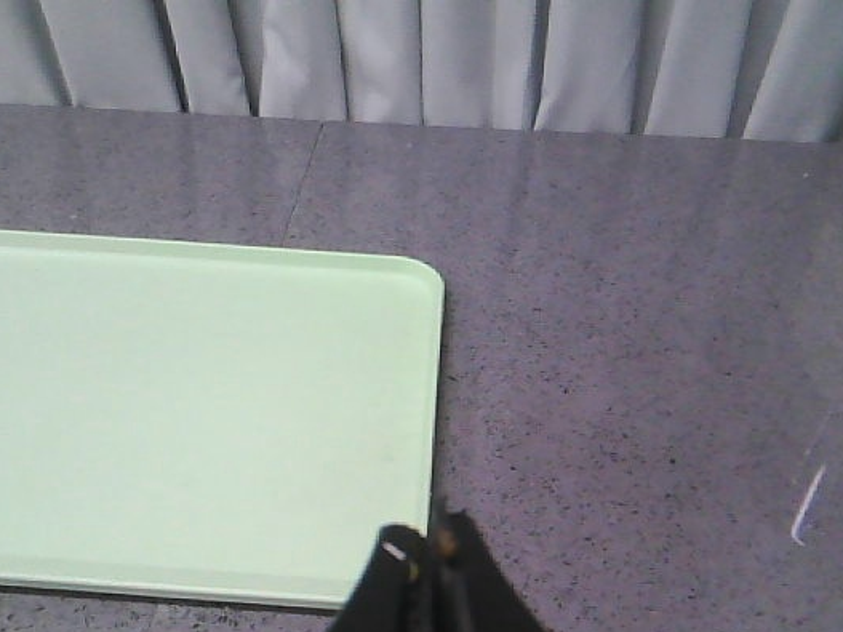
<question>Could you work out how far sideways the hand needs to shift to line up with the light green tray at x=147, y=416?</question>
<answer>Maybe 14.3 cm to the left.</answer>
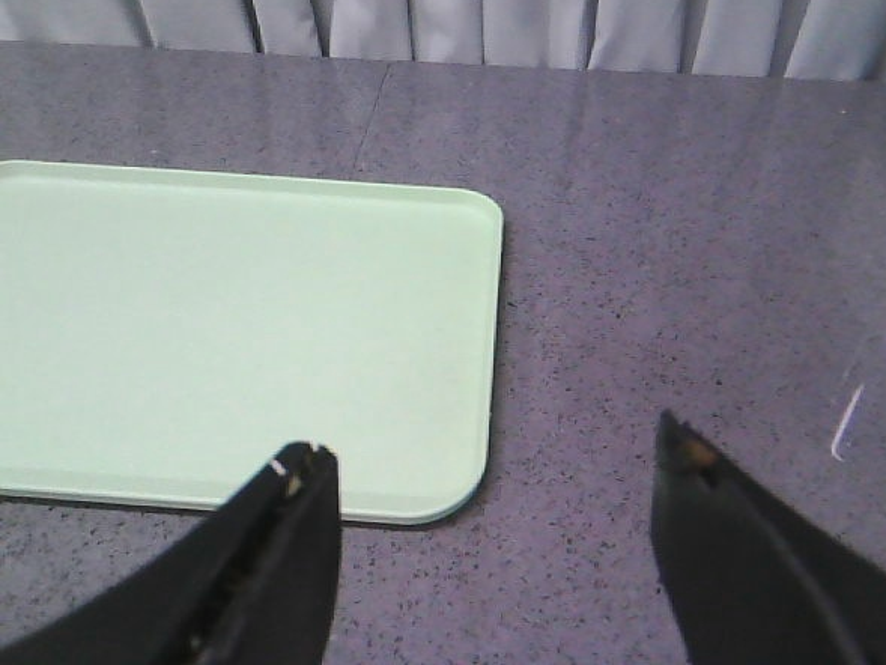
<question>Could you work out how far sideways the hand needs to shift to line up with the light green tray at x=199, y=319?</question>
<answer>Maybe 16.2 cm to the left.</answer>
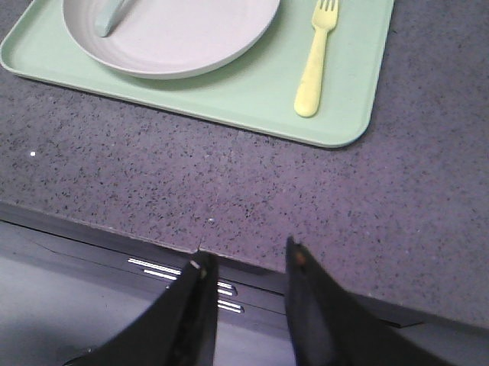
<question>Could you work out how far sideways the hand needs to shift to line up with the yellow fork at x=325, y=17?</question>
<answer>Maybe 8.1 cm to the right.</answer>
